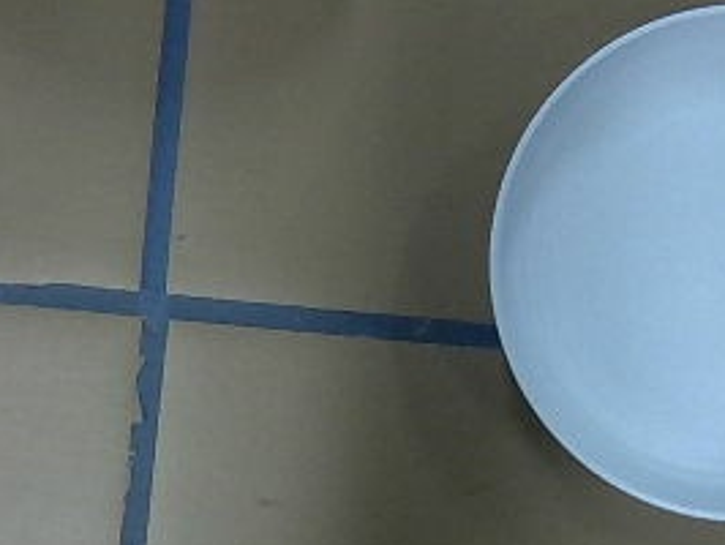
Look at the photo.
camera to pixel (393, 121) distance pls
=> about 511 millimetres
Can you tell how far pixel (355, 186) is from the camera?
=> about 510 millimetres
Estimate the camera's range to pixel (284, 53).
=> about 510 millimetres
